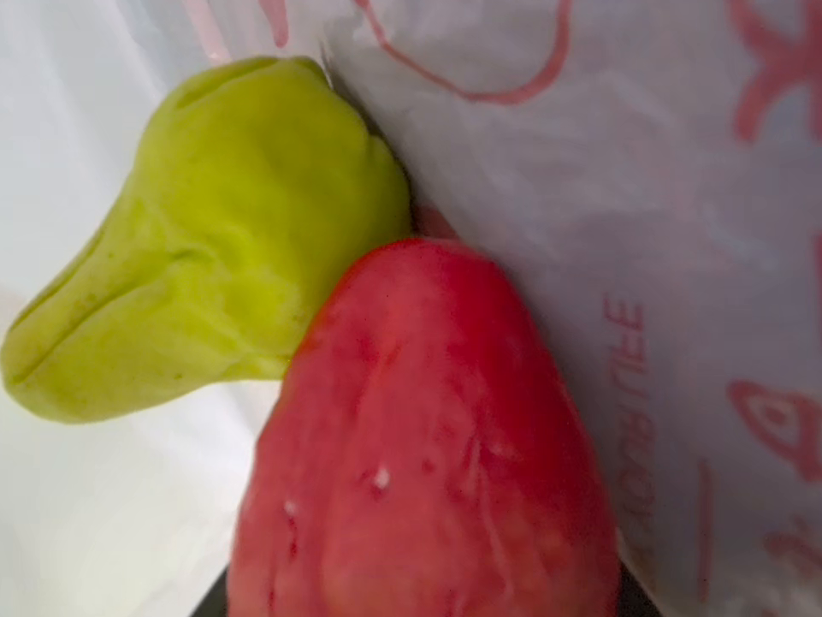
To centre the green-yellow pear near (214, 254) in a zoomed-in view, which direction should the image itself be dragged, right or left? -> right
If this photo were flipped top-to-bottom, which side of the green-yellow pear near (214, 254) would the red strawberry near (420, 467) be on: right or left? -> right
